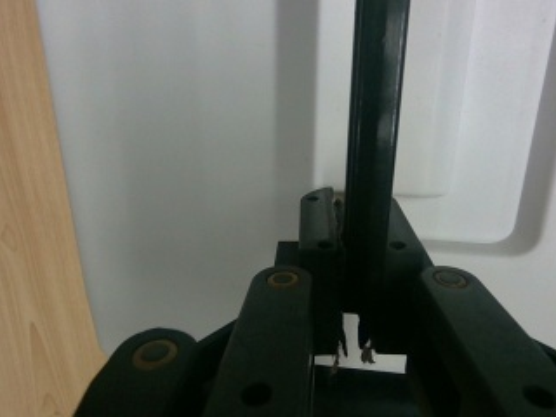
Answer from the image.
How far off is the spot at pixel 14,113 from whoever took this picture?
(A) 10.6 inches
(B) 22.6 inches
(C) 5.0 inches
A
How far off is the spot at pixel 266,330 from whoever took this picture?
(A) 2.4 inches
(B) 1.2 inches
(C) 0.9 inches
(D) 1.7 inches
A
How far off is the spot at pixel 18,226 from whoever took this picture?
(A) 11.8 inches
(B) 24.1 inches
A
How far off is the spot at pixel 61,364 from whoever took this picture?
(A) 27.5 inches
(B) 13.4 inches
B
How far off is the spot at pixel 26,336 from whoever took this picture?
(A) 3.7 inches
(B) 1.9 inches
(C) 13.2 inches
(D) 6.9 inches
C
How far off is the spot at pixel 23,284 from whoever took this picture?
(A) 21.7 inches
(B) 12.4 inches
B
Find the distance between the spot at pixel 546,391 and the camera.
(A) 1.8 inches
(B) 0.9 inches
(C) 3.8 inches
A
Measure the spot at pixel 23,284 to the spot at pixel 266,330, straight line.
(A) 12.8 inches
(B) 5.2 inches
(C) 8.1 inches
A
